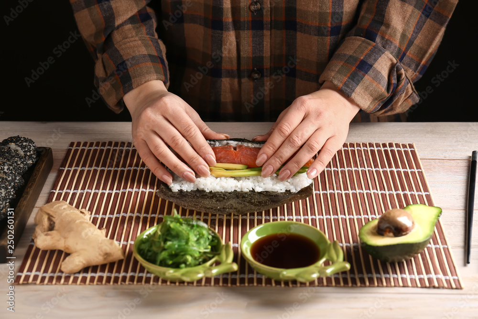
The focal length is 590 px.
[request] Estimate depth: the sushi roll located at (x=236, y=183).
[reply] 72.8 cm.
[request] For my depth test, please say which of the bamboo sushi mat and the avocado half is the farther object.
[reply] The bamboo sushi mat is the farther one.
[request] From the camera's point of view, which is nearer: the ginger root or the salmon slice located at (x=241, y=155)?
[reply] The ginger root sits closer.
[request] How far does the camera sit from the green leaf-shaped bowl located at (x=301, y=272)?
[reply] Its depth is about 58.2 cm.
[request] So how far away from us is the surface at (x=114, y=224) in this picture?
[reply] Depth: 69.4 cm.
[request] From where this photo was taken, how far away is the surface at (x=315, y=117)?
[reply] The depth is 73.6 cm.
[request] At what distance from the camera does the surface at (x=124, y=45) appear?
[reply] 80.6 cm from the camera.
